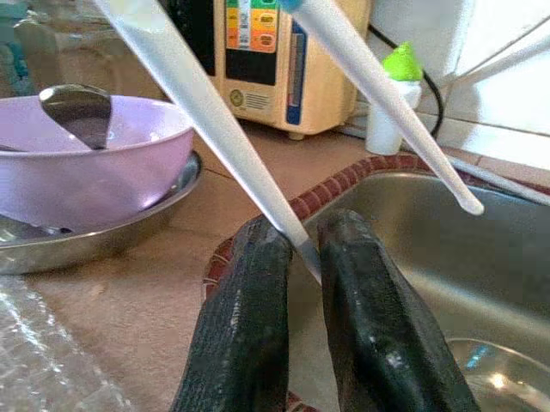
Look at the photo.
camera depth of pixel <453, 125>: 17 in
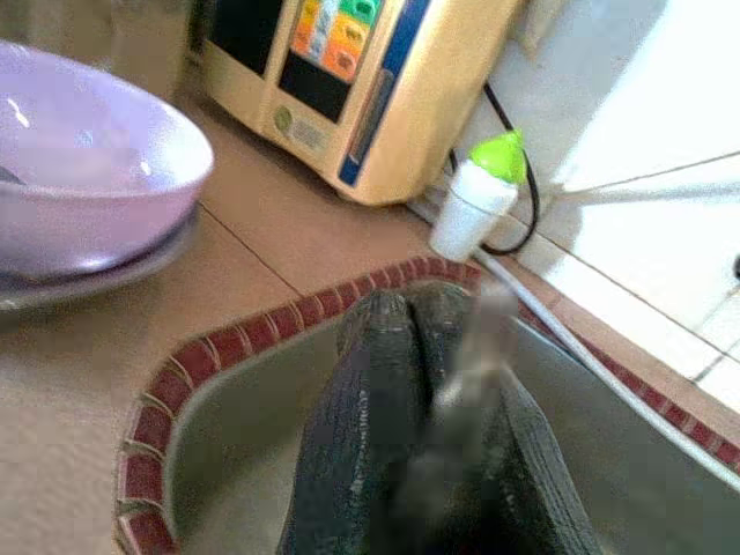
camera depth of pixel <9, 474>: 5 in
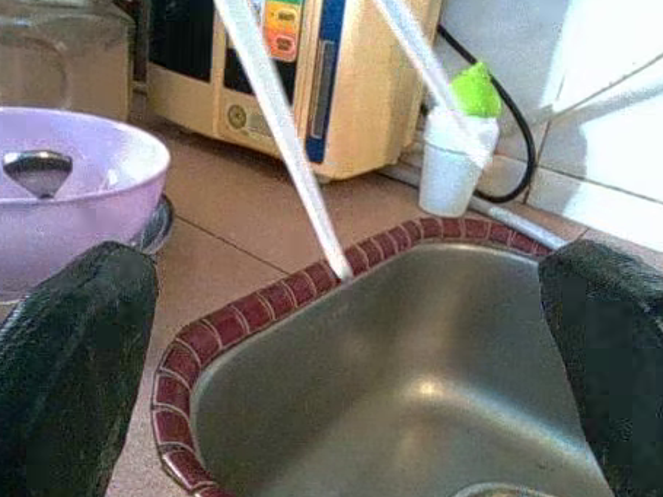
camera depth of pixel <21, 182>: 12 in
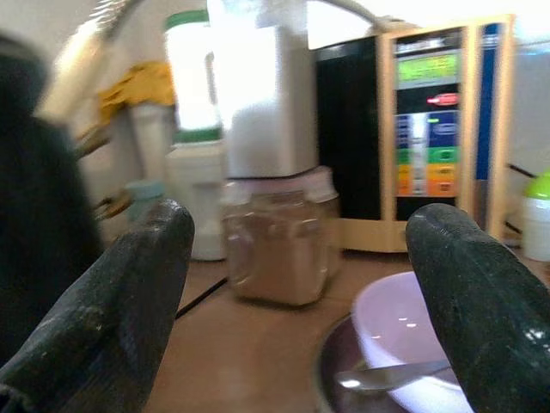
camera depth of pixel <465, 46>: 14 in
